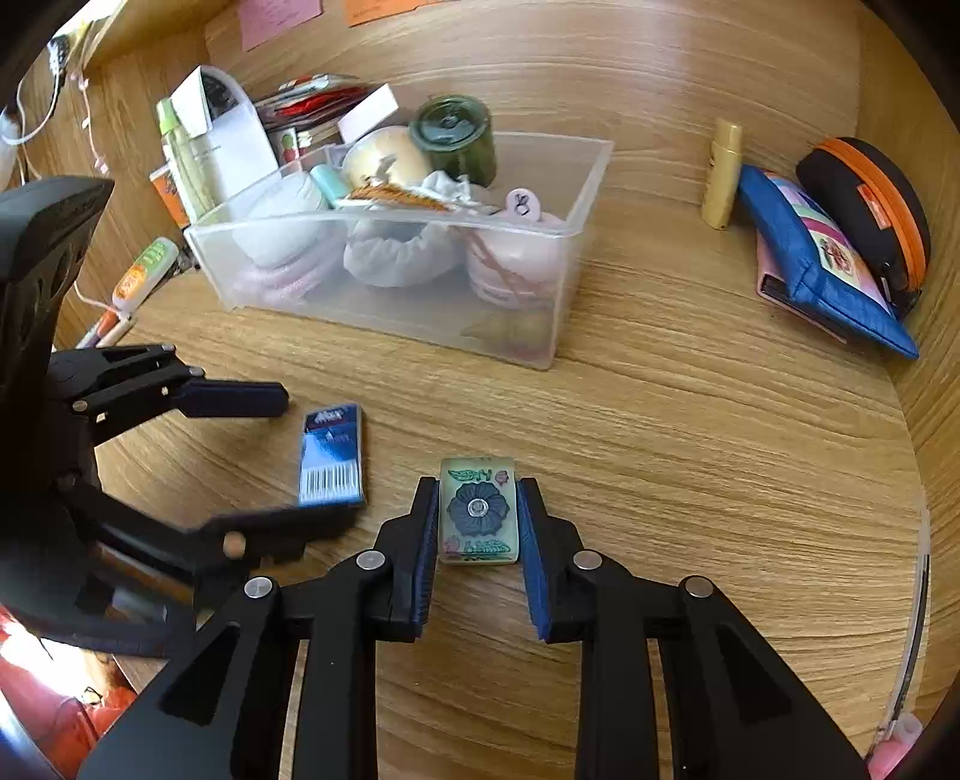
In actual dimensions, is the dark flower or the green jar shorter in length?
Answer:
the dark flower
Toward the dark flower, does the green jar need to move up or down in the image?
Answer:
down
